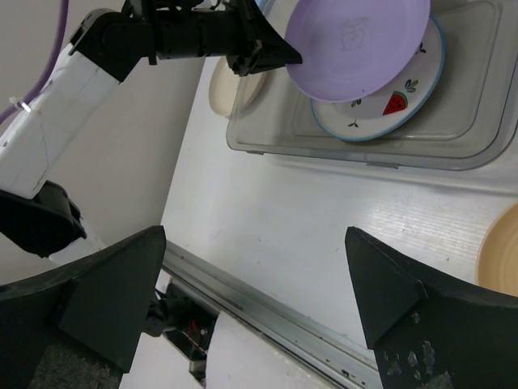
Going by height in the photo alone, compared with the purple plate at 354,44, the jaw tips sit lower.
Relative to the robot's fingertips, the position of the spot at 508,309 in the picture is lower.
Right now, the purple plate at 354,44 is 382 mm from the gripper tips.
